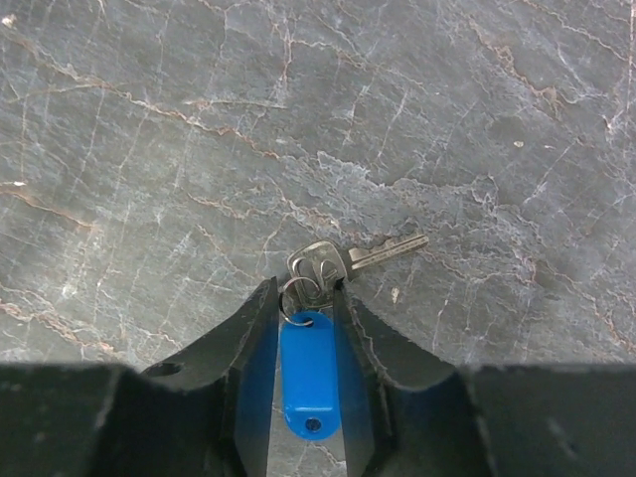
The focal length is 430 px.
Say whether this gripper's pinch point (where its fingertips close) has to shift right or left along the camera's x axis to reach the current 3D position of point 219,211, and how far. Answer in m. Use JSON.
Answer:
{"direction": "left", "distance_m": 0.032}

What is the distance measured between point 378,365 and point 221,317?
94 mm

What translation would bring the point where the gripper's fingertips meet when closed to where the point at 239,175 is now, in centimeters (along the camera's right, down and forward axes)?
(-2.4, -4.0, 0.7)

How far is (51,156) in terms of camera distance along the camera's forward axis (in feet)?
0.489

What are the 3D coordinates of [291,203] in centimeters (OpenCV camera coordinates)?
(-1.0, -1.3, 15.8)

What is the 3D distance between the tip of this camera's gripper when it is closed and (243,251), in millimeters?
27

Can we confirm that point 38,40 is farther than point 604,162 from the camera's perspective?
No

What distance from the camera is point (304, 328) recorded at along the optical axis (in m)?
0.158

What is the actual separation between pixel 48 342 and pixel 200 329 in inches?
2.15

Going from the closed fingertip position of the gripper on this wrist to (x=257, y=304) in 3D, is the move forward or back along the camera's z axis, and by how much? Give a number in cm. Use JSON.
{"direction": "back", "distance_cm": 3.4}

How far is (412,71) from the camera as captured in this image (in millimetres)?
160

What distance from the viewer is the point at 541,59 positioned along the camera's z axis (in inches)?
6.49

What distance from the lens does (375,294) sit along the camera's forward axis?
0.163 meters

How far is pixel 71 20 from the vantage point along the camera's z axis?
0.485 feet

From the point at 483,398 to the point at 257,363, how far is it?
6.2cm

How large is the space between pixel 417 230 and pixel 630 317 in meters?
0.095

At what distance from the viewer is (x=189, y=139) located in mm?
154

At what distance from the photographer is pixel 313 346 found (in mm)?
157

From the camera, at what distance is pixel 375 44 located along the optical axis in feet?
0.520

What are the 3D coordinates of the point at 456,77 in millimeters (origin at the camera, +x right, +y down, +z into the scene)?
(52, -61, 162)

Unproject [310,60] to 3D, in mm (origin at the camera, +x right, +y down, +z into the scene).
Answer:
(-3, -65, 156)

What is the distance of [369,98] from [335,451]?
0.441ft

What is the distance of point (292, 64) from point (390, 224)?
0.225 feet
